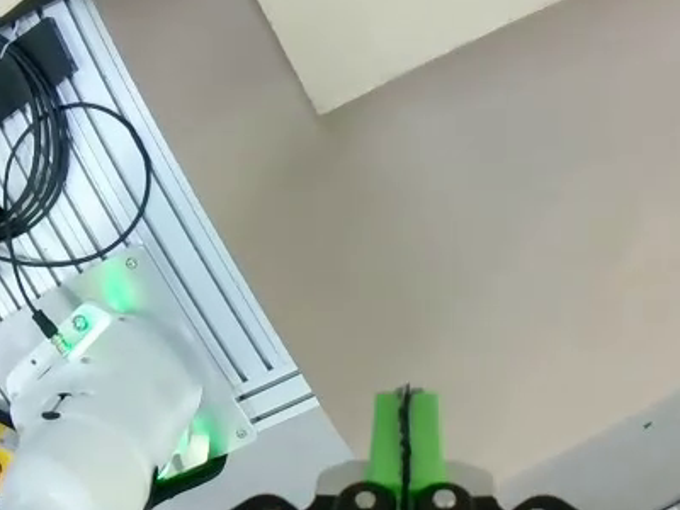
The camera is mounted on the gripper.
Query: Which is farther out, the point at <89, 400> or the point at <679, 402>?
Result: the point at <679, 402>
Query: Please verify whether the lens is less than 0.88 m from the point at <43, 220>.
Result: yep
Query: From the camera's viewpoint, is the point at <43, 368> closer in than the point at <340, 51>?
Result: nope
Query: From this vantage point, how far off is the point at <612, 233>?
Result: 0.419 m
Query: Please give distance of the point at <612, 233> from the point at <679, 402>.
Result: 1.433 m
